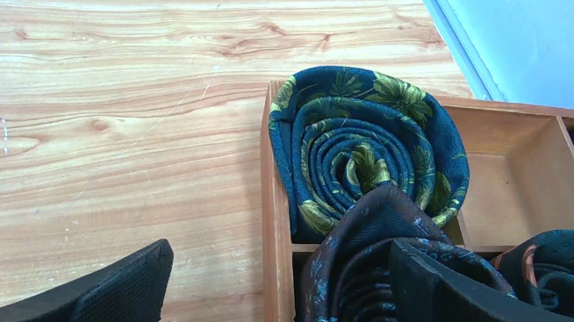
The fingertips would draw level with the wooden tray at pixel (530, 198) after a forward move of 72 mm.
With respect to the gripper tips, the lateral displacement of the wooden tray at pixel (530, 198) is 153 mm to the right.
